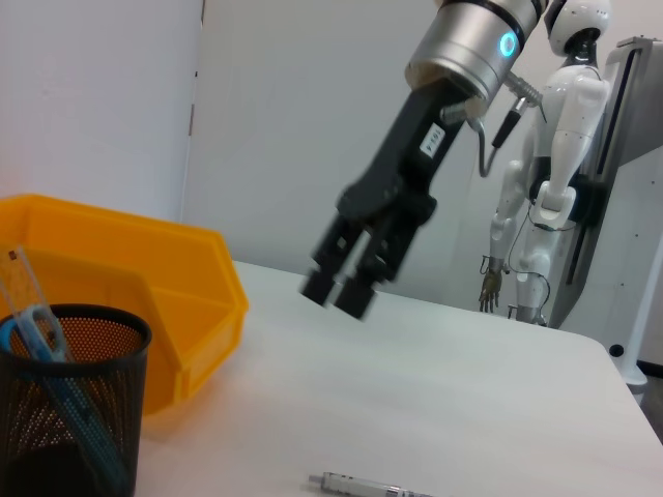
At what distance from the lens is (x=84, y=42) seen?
624 mm

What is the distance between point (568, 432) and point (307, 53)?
1.907 ft

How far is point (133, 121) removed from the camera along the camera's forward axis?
29.53 inches

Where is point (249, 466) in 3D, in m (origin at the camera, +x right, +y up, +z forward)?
(-0.051, -0.148, 0.434)

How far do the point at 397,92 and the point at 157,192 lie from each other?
35.2 cm

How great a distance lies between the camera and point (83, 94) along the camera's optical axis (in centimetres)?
64.0

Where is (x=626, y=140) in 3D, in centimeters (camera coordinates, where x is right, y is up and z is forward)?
(92.7, 34.1, 195.7)

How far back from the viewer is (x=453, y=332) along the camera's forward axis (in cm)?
74.7

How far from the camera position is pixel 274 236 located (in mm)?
934

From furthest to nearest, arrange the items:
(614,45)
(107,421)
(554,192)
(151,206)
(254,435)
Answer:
(614,45) → (554,192) → (151,206) → (254,435) → (107,421)

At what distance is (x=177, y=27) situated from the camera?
81.3 centimetres

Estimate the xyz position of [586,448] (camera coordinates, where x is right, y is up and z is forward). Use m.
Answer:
(0.218, -0.165, 0.530)

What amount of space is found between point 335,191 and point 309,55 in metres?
0.189

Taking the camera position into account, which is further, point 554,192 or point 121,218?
point 554,192

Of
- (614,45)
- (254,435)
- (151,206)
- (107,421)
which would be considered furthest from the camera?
(614,45)

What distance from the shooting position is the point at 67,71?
607 millimetres

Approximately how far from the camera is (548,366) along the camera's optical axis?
2.278 feet

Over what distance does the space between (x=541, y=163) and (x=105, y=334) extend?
1.934 metres

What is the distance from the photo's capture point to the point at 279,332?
66.7cm

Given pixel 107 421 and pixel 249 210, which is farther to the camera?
pixel 249 210

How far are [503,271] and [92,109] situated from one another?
2.115m

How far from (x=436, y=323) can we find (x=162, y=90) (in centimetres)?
45.4

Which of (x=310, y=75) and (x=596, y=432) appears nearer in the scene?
(x=596, y=432)
